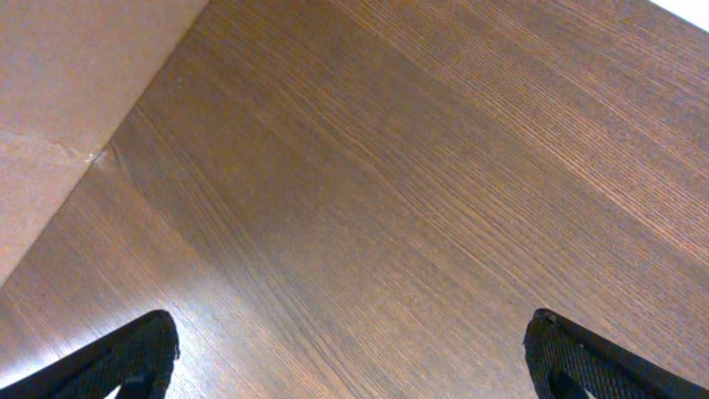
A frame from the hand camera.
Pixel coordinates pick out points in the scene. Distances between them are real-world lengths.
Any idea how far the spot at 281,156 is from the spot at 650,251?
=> about 324 mm
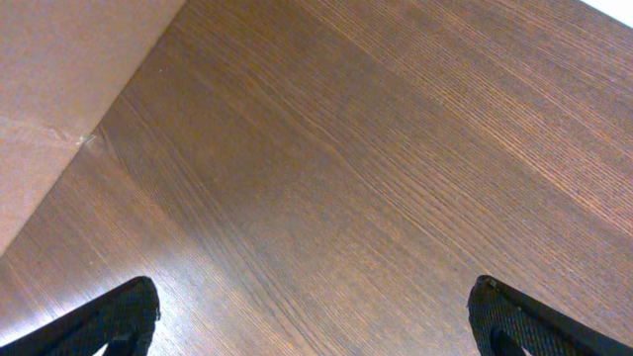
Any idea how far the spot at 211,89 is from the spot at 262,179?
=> about 126 mm
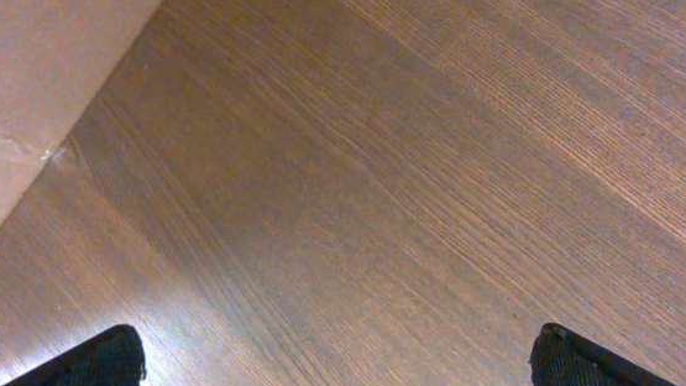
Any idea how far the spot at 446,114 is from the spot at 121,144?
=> about 311 mm
